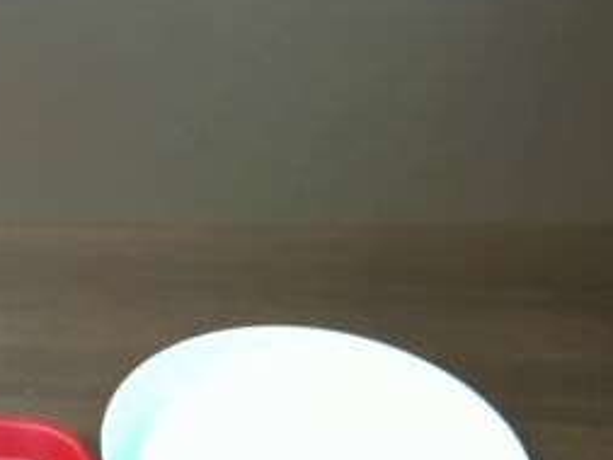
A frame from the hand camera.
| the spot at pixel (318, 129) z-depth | 61 cm |
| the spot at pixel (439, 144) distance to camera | 63 cm |
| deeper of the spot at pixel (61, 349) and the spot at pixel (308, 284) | The spot at pixel (308, 284) |
